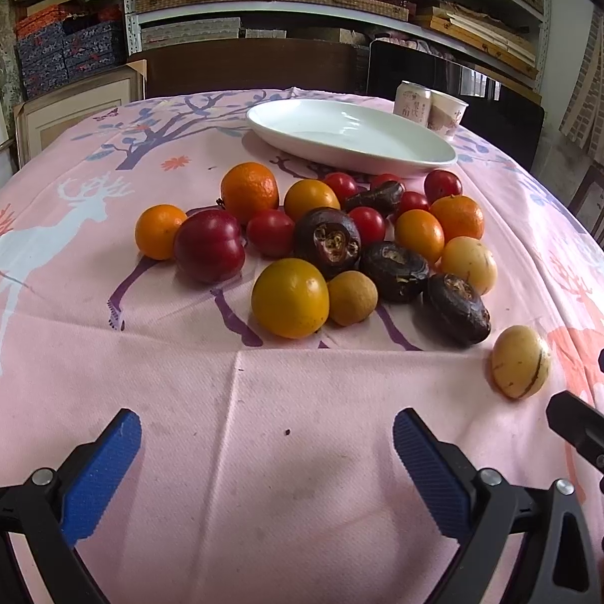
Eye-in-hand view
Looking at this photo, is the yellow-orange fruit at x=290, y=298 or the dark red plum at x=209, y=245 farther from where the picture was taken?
The dark red plum
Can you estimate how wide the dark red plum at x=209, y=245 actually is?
1.5 inches
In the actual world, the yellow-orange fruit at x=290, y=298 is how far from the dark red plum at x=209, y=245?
2.1 inches
